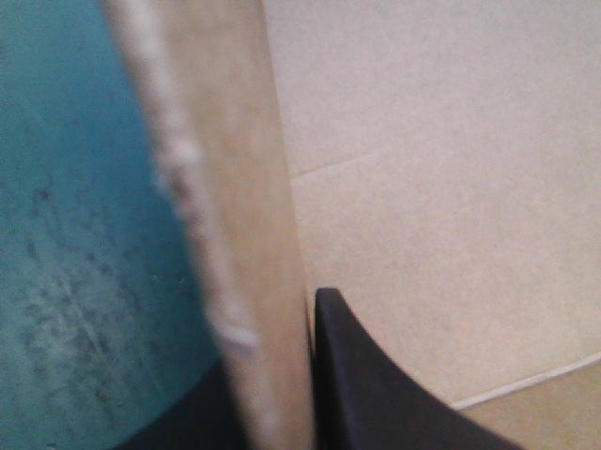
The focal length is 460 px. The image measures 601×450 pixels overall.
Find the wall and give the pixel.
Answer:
[236, 187]

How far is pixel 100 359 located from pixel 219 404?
114 mm

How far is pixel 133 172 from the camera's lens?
156mm

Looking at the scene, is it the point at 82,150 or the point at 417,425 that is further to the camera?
the point at 82,150

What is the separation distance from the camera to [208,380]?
0.256ft

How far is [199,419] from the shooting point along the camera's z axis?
66 millimetres

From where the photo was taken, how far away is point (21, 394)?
0.540 feet

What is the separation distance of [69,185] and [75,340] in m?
0.06

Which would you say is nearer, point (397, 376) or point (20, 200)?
point (397, 376)

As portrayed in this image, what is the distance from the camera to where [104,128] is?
153mm

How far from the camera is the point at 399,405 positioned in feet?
0.22

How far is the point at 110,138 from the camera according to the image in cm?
15.4

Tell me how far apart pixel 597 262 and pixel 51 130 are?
0.653ft

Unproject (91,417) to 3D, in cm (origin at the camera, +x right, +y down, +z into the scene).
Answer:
(-7.3, 7.8, 16.8)

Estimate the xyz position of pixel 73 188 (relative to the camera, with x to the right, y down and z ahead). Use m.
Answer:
(-0.074, -0.004, 0.155)

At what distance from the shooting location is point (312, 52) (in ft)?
0.51

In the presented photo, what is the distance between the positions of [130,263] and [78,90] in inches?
2.35
